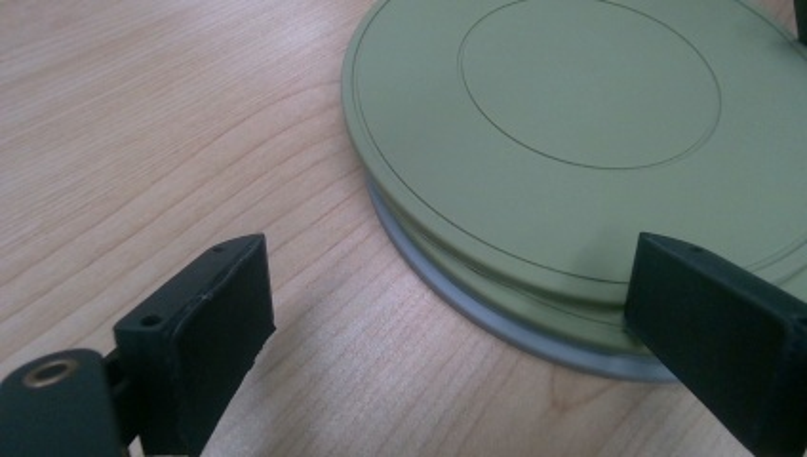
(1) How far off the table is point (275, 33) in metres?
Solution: 0.000 m.
